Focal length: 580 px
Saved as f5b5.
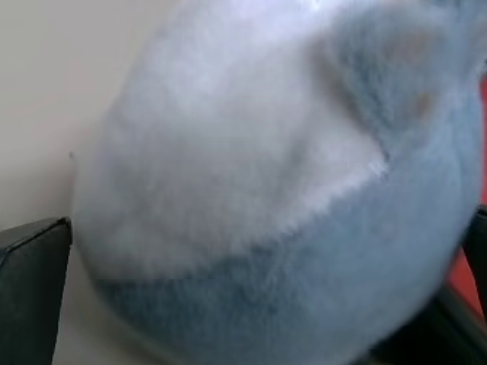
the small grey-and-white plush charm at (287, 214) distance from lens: 7.0 cm
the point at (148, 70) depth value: 9.0 cm
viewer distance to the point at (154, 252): 8.2 cm
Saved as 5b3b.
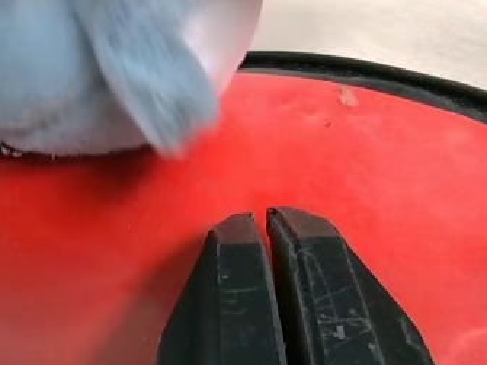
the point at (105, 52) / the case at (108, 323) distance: 4.5 cm
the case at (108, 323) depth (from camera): 9.7 cm
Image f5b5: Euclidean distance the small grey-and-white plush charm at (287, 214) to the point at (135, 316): 3.1 cm
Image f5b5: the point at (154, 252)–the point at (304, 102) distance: 3.0 cm
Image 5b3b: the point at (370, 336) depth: 6.6 cm
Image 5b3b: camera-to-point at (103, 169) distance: 11.5 cm
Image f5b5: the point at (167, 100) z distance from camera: 8.3 cm
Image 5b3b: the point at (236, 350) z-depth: 6.2 cm
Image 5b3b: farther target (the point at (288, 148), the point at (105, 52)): the point at (288, 148)
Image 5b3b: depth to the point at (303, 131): 12.7 cm
